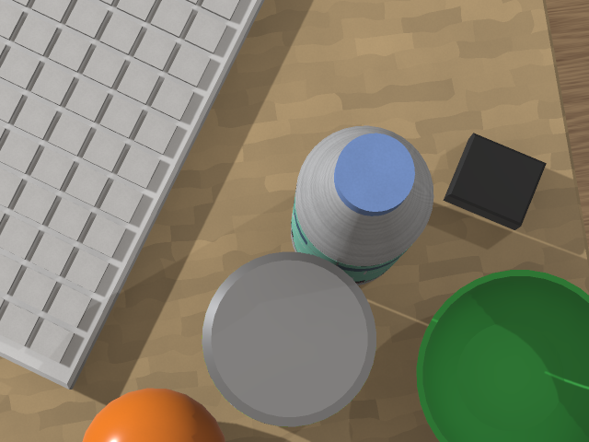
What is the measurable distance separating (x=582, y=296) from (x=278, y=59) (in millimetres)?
194

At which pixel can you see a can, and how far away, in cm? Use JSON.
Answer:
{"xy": [289, 339], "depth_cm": 58.3}

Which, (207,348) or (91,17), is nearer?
(207,348)

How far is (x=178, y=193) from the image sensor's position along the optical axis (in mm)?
701

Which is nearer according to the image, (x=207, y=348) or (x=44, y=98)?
(x=207, y=348)

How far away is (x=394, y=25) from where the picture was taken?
2.344 feet

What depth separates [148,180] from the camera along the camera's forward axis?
0.685 meters

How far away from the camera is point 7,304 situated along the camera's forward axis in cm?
67.8

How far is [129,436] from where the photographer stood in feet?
2.047

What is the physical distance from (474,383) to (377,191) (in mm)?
199

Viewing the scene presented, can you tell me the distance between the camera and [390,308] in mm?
696

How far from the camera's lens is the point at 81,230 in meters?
0.681

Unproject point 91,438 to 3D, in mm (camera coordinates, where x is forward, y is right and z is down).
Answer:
(635, -93, 100)

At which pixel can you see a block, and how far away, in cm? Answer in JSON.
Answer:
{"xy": [494, 181], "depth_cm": 68.5}

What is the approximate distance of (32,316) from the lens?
2.214ft

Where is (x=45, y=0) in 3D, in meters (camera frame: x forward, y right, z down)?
(0.695, -0.125, -0.111)

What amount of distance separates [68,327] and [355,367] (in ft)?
0.546

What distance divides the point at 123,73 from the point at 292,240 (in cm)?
11.9
